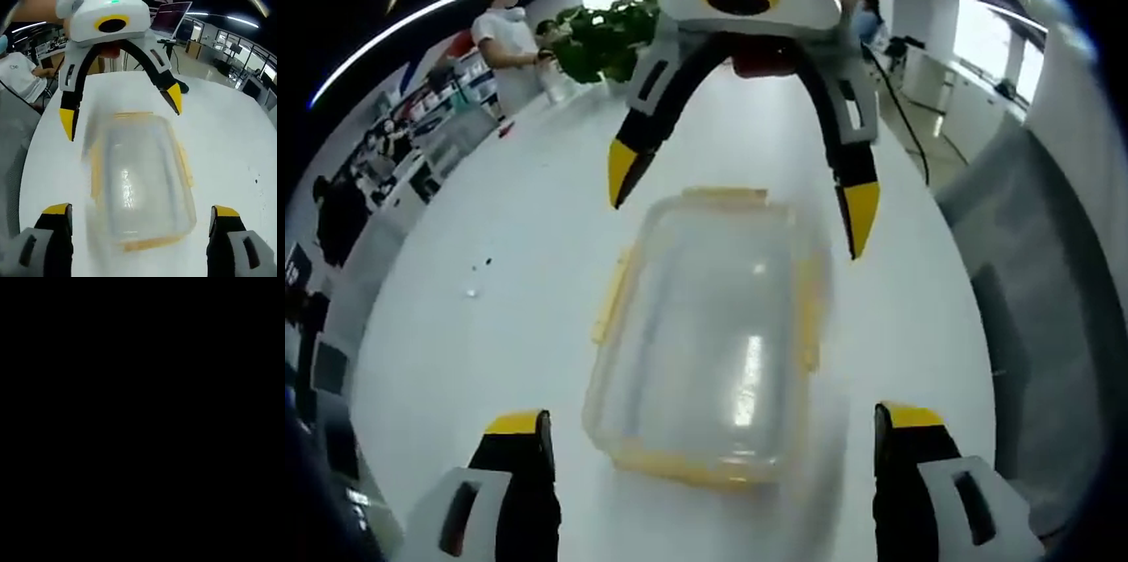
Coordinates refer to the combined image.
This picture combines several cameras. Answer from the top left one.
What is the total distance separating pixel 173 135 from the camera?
0.266m

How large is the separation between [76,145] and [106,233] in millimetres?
180

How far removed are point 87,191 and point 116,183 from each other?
53mm

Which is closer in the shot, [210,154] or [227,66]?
[210,154]

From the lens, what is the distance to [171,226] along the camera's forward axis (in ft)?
0.514

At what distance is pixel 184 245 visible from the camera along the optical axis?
134 millimetres

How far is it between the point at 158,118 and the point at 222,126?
0.208 m

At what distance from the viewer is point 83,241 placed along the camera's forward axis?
0.128 metres

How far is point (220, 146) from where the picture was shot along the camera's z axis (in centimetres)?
26.0

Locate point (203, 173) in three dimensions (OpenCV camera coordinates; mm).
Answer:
(133, 71, 216)

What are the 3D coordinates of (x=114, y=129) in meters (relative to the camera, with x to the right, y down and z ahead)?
(-0.054, -0.020, 0.263)

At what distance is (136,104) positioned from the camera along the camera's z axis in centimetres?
31.9

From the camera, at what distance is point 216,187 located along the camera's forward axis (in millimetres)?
198

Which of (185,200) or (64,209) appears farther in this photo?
(185,200)

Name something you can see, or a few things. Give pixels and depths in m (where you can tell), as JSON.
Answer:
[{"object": "container", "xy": [138, 179], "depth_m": 0.204}, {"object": "laptop", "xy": [176, 14]}]

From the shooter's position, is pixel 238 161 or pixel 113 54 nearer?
pixel 113 54

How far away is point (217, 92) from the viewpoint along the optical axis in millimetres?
439

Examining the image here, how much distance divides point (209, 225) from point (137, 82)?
0.452 meters
